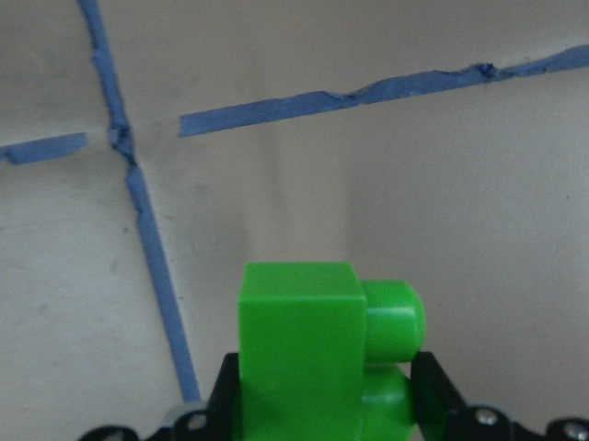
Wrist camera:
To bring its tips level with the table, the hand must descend 73 millimetres.
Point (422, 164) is 0 millimetres above the table.
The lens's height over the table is 215 millimetres.
